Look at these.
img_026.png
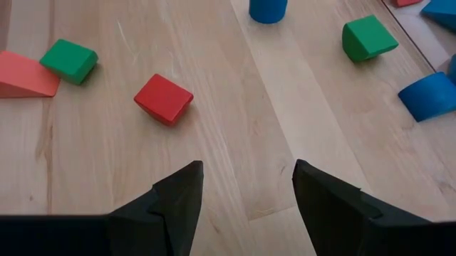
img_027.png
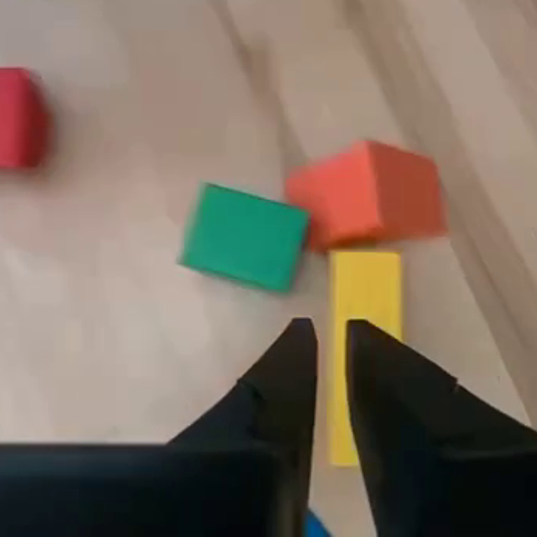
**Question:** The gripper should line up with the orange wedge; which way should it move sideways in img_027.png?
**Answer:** right

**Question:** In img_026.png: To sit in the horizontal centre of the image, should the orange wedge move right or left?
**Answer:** right

